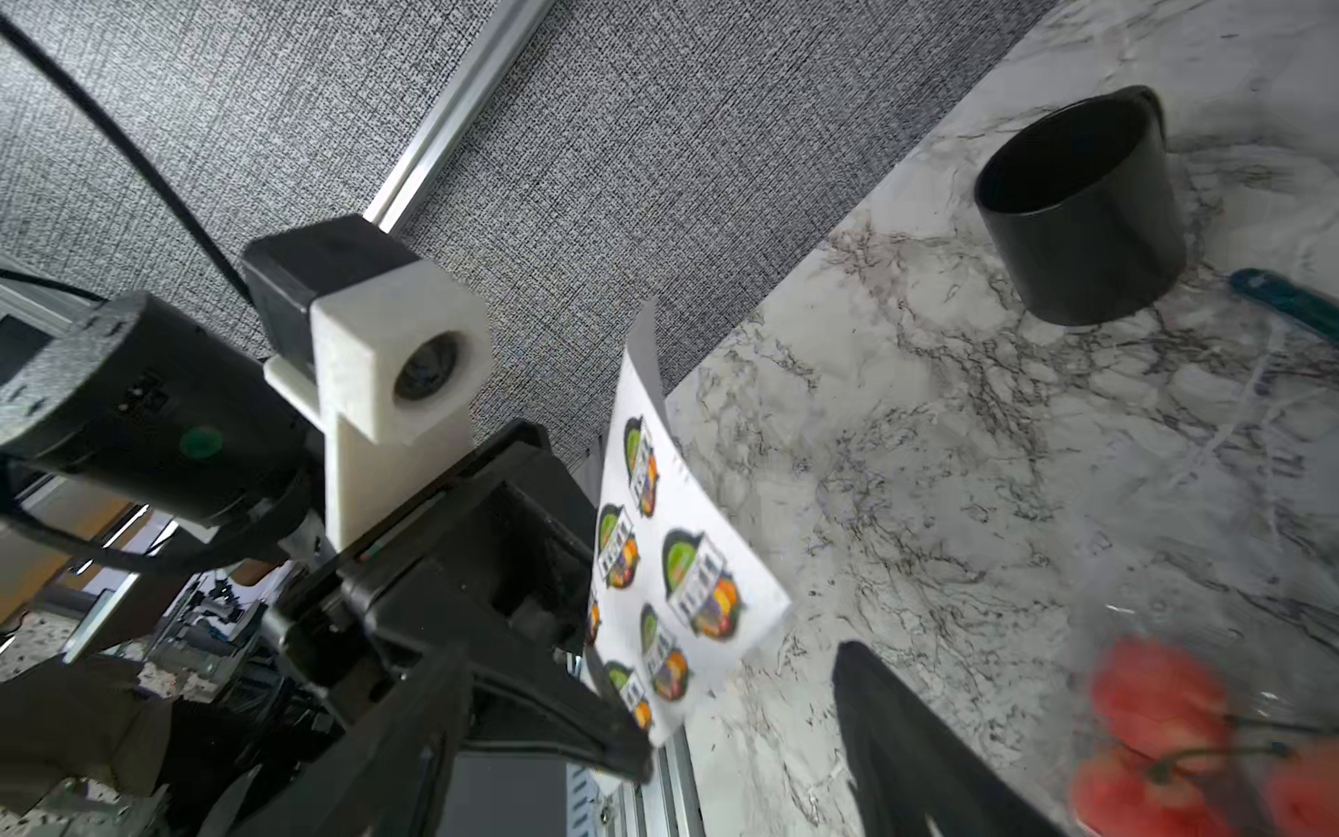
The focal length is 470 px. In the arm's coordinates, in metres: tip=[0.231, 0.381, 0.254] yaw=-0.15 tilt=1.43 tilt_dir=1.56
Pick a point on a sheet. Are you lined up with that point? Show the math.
Sheet: at (674, 579)
Spot straight below the gripper: (670, 681)
Offset right in the image ≈ 0.014 m
Offset up in the image ≈ 0.008 m
Image right, in the arm's axes = (cos(yaw), sin(yaw)) = (cos(-0.15), sin(-0.15)) = (0.989, -0.149)
Image up, in the arm's axes = (-sin(yaw), cos(yaw)) = (0.149, 0.989)
Move = offset right × image right + offset up × image up = 0.014 × (0.989, -0.149) + 0.008 × (0.149, 0.989) = (0.015, 0.006) m
Target = tip + move = (0.231, 0.381) + (0.015, 0.006) = (0.246, 0.387) m
Length of the move = √(0.015² + 0.006²) = 0.016 m
Lined up (within 0.02 m)? 0.016 < 0.02, so yes
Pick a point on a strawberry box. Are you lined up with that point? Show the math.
Strawberry box: at (1160, 717)
Spot straight below the gripper: (670, 681)
Offset right in the image ≈ 0.072 m
Offset up in the image ≈ 0.030 m (measured in the arm's xy plane; from this camera angle, the point appears below the landing spot)
Image right, in the arm's axes = (cos(yaw), sin(yaw)) = (cos(-0.15), sin(-0.15)) = (0.989, -0.149)
Image up, in the arm's axes = (-sin(yaw), cos(yaw)) = (0.149, 0.989)
Move = offset right × image right + offset up × image up = 0.072 × (0.989, -0.149) + 0.030 × (0.149, 0.989) = (0.076, 0.019) m
Target = tip + move = (0.231, 0.381) + (0.076, 0.019) = (0.307, 0.400) m
Length of the move = √(0.076² + 0.019²) = 0.078 m
Lined up (within 0.02 m)? 0.078 ≥ 0.02, so no
